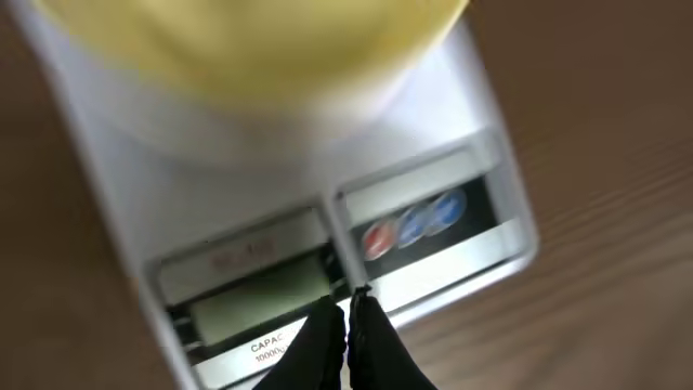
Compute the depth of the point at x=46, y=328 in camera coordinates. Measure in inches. 5.6 in
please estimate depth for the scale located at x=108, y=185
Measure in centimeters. 12.6 cm
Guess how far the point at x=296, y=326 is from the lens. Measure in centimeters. 13.8 cm
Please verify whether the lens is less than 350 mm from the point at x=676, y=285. Yes
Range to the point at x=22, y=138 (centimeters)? 14.6 cm
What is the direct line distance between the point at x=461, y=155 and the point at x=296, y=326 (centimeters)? 9.7 cm
